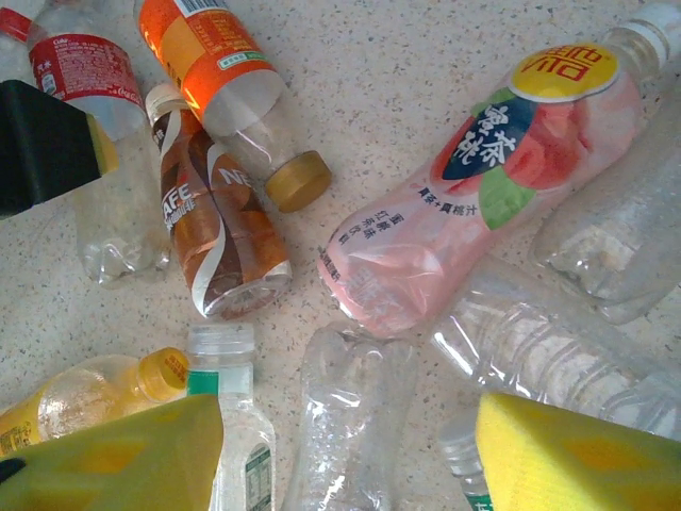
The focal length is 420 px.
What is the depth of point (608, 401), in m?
0.184
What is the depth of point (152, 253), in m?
0.302
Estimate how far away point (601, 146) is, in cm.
18.8
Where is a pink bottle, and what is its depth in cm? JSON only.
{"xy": [479, 202], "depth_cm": 19.3}
